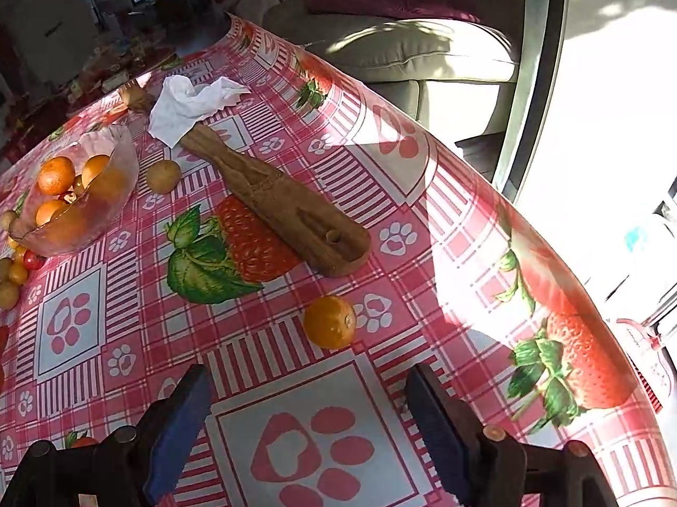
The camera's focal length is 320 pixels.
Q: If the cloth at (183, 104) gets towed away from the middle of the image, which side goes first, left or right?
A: Left
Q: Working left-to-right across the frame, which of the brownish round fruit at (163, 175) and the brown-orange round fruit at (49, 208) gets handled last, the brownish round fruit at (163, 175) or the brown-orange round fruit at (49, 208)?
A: The brownish round fruit
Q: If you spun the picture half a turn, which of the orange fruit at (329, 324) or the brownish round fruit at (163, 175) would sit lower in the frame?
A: The brownish round fruit
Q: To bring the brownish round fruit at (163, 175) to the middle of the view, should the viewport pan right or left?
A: Left
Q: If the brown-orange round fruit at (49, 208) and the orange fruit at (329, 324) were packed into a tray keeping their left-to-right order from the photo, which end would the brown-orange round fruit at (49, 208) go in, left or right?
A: Left
